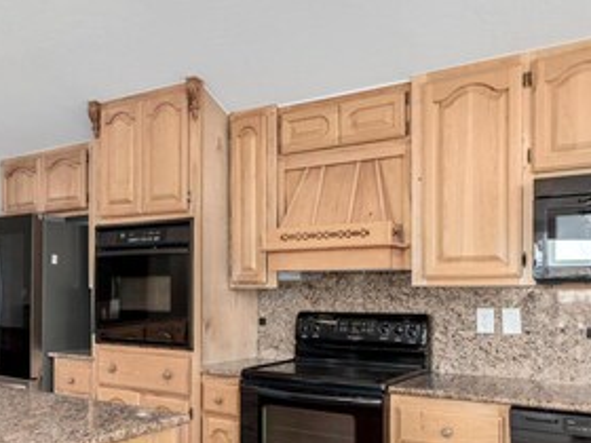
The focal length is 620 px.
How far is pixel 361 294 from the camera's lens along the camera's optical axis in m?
3.40

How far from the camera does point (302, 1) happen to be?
275cm

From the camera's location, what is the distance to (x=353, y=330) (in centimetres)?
333

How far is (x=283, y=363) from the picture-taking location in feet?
10.6

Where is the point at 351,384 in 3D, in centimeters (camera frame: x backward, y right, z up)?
(-269, 23, -71)

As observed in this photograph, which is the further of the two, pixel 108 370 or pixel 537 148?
pixel 108 370

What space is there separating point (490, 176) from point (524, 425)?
3.39 ft

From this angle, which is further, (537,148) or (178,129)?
(178,129)

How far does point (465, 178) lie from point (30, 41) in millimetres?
2232

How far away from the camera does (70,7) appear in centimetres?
290

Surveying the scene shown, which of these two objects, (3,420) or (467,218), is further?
(467,218)

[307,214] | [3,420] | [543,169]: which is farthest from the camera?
[307,214]

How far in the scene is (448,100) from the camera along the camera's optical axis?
2978 mm

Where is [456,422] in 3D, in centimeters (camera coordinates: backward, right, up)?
(-257, 63, -82)

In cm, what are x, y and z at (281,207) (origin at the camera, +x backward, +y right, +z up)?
(-334, -9, 6)

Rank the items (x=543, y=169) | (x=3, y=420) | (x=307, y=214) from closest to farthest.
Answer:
(x=3, y=420), (x=543, y=169), (x=307, y=214)

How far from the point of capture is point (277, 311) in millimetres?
3627

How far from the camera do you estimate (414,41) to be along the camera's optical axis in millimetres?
2884

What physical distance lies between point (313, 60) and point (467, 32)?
67 centimetres

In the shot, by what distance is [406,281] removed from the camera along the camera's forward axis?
130 inches

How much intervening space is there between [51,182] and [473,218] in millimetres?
2699

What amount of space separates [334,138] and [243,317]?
1.13 meters

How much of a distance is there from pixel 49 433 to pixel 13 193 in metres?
3.24
